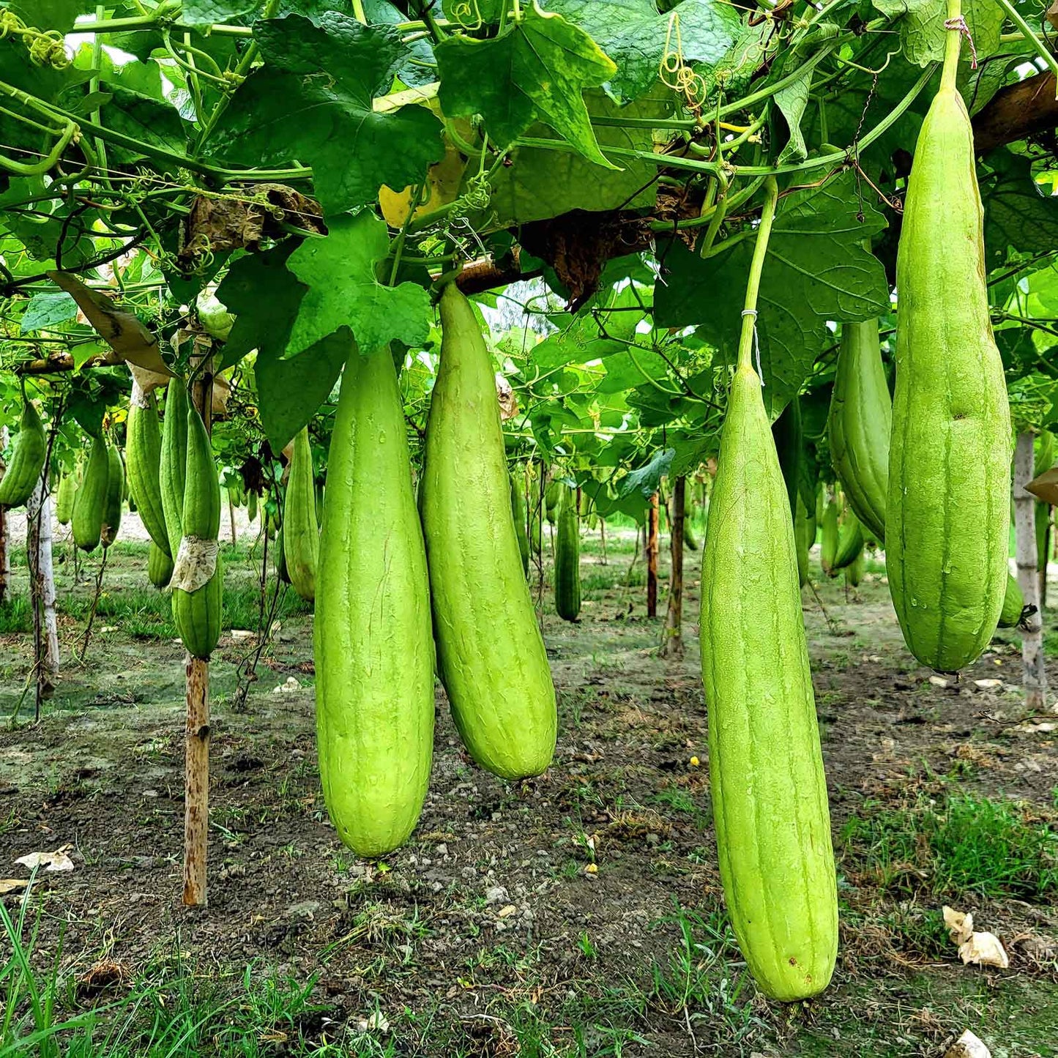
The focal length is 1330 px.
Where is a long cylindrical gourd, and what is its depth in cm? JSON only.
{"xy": [764, 706], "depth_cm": 74.8}
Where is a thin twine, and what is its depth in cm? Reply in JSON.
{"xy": [755, 344], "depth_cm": 81.8}
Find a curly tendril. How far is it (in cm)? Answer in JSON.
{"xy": [679, 68], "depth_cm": 82.3}
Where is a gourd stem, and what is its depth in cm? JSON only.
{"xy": [755, 274], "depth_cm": 79.1}
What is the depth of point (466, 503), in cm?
83.7
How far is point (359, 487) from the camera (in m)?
0.817
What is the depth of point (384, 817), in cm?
80.2
